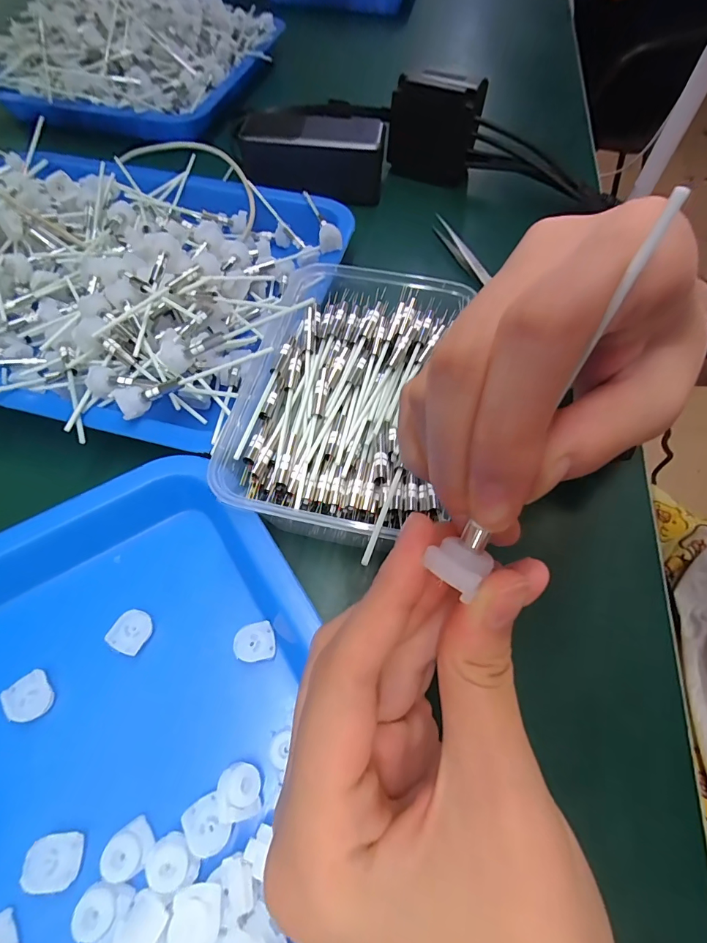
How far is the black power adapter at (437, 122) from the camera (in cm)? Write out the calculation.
Opposite edges: (437, 71), (437, 185)
Actual size ≈ 11.0 cm
Size in pixels = 185 - 71 = 114 px
Focal length ≈ 420 px
Depth = focal length × actual size / size in pixels = 420 × 11.0 / 114 = 40.5 cm
